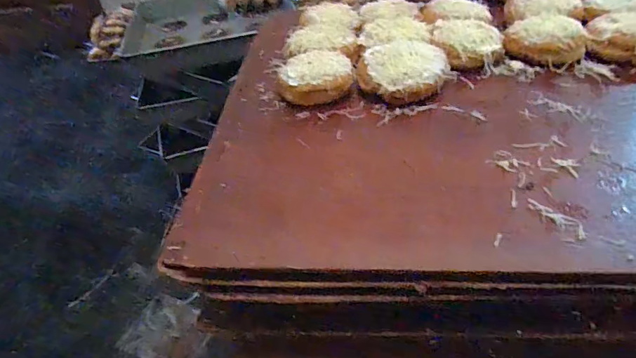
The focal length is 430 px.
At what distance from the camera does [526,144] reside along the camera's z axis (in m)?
0.41

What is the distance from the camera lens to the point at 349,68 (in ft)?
1.62

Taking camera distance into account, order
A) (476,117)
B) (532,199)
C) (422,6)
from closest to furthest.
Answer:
(532,199)
(476,117)
(422,6)

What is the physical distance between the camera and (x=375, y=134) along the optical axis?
1.462 feet

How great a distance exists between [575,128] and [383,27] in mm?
266

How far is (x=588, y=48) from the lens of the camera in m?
0.53

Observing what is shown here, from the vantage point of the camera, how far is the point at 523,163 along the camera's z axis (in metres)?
0.39

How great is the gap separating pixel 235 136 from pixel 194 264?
0.16m

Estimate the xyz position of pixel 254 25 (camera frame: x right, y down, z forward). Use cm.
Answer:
(-18.2, -44.0, 122.7)

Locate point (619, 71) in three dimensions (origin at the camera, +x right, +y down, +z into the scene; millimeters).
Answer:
(360, -129, 510)

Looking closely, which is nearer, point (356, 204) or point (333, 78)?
point (356, 204)

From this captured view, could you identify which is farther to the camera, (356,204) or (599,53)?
(599,53)

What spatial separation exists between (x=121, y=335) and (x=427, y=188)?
77.5 cm

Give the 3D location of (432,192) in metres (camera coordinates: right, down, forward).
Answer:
(0.102, 0.012, 0.380)

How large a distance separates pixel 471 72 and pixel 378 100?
0.438 feet

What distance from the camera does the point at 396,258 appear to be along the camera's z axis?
1.116ft

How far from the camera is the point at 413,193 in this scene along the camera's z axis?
15.11 inches

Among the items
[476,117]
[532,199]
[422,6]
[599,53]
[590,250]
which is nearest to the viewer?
[590,250]

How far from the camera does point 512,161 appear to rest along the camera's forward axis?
0.39 meters

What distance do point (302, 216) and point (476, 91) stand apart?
10.47 inches

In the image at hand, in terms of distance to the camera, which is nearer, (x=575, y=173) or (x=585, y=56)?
(x=575, y=173)

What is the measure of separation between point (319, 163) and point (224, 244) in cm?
12.6

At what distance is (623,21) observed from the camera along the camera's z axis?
1.744ft
